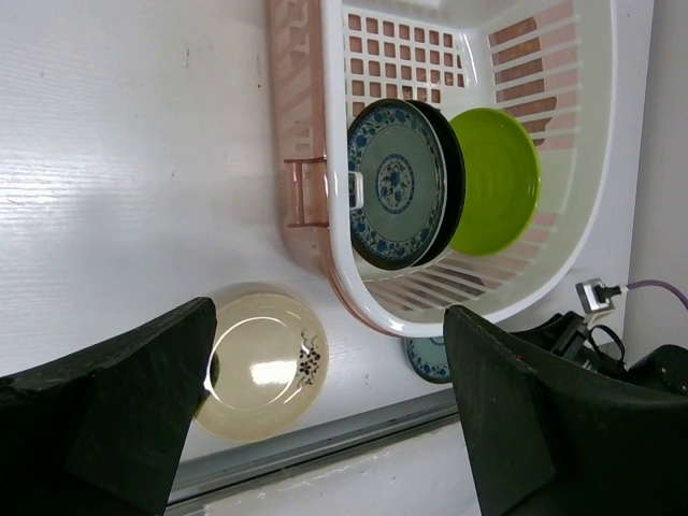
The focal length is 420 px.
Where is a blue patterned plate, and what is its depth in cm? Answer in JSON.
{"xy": [395, 149], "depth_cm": 37.2}
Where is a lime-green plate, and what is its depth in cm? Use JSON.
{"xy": [500, 155], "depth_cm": 41.8}
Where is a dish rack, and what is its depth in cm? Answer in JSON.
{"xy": [535, 59], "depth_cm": 46.8}
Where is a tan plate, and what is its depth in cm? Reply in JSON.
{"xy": [269, 364], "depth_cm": 43.6}
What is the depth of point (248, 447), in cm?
44.3
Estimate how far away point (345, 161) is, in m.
0.27
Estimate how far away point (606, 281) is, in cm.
76.2
